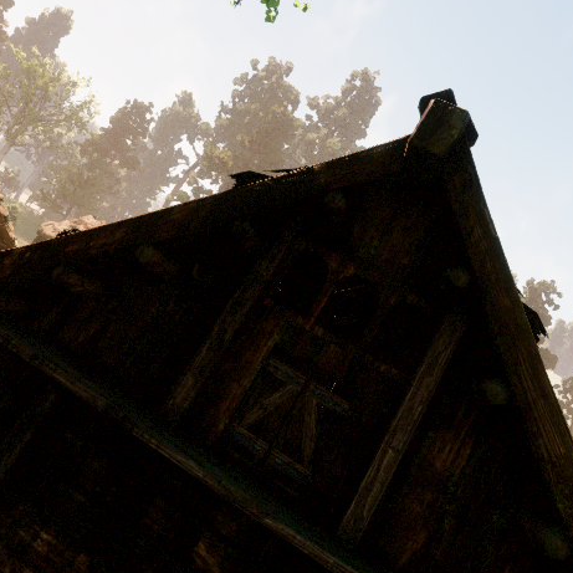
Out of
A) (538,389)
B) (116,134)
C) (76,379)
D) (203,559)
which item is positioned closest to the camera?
(538,389)

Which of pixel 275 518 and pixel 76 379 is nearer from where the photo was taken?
pixel 275 518

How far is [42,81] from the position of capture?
195 feet

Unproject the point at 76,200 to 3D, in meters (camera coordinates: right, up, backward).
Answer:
(-28.92, 11.89, -57.46)

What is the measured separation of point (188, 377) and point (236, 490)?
1.23 metres

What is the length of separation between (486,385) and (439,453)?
91 centimetres

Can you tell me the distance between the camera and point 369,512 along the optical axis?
144 inches

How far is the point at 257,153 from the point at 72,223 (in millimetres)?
37523

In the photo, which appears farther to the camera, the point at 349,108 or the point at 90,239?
the point at 349,108

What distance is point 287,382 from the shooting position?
4.20 m

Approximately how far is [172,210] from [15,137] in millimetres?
74109

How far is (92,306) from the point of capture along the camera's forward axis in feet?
15.5

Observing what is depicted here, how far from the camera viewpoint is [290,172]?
4.17 m

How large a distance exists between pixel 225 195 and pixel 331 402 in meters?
2.40

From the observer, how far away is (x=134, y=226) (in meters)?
4.25

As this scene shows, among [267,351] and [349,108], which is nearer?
[267,351]

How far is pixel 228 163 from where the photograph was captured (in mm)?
58590

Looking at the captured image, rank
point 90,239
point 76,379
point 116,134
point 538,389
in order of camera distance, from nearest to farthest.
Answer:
point 538,389
point 76,379
point 90,239
point 116,134

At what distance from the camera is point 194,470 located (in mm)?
3632

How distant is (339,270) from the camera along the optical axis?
171 inches

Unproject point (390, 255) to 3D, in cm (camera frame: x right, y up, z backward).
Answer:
(117, 34, -434)

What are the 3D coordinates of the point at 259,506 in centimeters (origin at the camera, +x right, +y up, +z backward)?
(-22, -192, -349)

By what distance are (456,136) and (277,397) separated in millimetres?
3130
